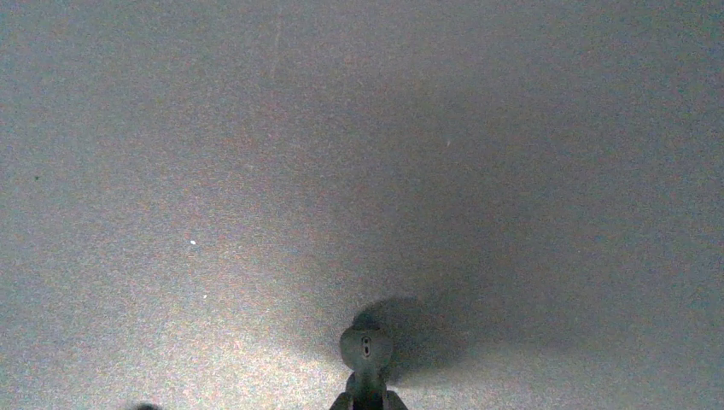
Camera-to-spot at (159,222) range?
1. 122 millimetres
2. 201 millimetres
1.

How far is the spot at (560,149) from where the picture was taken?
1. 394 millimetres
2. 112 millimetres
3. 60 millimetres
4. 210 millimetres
2.

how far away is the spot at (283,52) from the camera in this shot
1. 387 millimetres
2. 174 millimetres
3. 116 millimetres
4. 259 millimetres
3.

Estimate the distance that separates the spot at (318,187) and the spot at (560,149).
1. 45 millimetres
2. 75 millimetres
2.

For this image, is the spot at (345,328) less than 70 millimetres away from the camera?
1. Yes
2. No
2.

